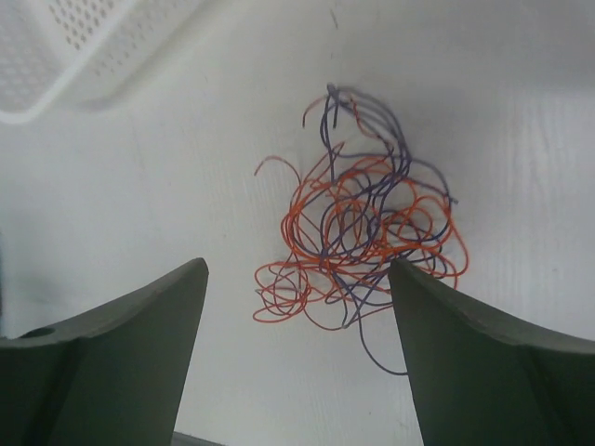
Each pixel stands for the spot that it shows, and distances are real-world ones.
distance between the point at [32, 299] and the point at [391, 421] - 49.9 cm
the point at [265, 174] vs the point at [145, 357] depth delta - 21.9 cm
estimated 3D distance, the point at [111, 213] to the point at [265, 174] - 20.1 cm
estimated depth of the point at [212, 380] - 40.6 cm
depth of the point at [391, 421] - 32.9 cm
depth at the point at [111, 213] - 39.7 cm
